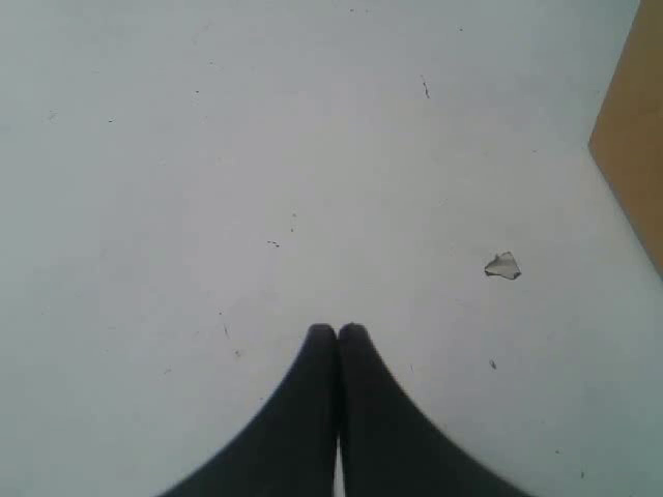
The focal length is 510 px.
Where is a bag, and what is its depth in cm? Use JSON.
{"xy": [634, 136], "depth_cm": 31.6}
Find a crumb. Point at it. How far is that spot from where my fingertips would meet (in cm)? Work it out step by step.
Where the fingertips would meet: at (337, 361), depth ≈ 12.0 cm
Crumb: at (502, 265), depth ≈ 31.2 cm
Ahead = object depth − fingertip depth = 31.2 − 12.0 = 19.2 cm
Right of the fingertips ≈ 10.4 cm
Down from the fingertips ≈ -0.7 cm
Total distance = √(ahead² + right² + down²) = √(19.2² + 10.4² + (-0.7)²) = 21.8 cm
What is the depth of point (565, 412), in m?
0.243
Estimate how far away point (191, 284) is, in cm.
30.6
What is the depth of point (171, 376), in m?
0.261
